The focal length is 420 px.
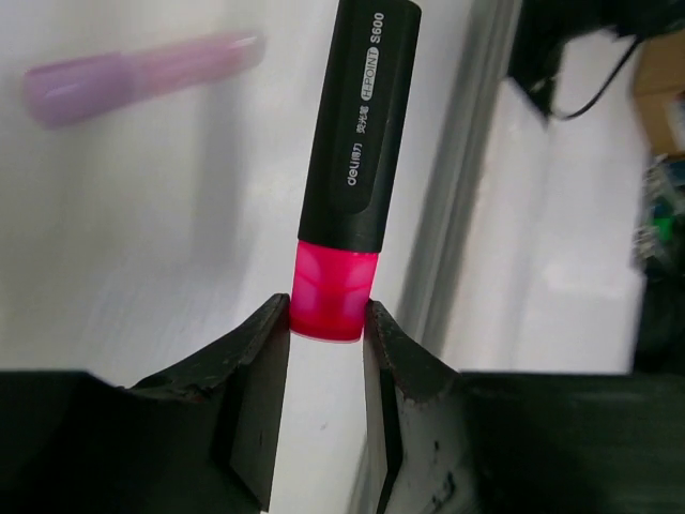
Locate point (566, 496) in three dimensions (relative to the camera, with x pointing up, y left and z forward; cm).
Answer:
(-1.6, -1.6, 2.9)

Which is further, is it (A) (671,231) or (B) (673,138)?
(A) (671,231)

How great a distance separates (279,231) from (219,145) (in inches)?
2.43

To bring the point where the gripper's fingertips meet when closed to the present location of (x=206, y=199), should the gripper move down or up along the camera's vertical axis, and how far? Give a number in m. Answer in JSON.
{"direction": "up", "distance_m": 0.050}

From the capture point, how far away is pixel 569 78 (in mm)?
525

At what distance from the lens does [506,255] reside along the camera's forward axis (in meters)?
0.438

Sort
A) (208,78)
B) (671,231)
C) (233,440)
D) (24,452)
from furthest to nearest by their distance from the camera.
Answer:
(671,231), (208,78), (233,440), (24,452)

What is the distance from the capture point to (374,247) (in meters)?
0.133

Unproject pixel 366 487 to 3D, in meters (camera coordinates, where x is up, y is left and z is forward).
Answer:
(-0.177, -0.019, 0.327)

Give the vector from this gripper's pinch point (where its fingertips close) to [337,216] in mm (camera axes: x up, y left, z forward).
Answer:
(30, -5, -22)

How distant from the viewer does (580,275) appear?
23.15 inches

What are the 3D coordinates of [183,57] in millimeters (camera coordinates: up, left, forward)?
(100, 78, 205)

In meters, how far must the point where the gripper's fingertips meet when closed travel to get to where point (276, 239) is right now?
0.120

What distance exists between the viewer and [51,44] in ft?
0.591

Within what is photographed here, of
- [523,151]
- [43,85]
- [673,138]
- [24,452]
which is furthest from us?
[673,138]

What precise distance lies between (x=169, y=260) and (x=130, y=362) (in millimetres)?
54

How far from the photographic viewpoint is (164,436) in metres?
0.050

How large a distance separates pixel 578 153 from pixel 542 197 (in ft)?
0.409

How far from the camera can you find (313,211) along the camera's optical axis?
130 mm

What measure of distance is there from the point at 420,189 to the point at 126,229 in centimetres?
22.7

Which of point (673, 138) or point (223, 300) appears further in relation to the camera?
point (673, 138)

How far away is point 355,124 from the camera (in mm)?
123

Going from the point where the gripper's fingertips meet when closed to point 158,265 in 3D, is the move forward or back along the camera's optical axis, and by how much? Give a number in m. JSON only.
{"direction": "forward", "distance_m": 0.065}

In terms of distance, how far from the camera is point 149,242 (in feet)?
0.693

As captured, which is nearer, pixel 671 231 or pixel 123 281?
pixel 123 281

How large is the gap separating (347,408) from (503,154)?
0.290m

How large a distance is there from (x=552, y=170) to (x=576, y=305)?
0.202 m
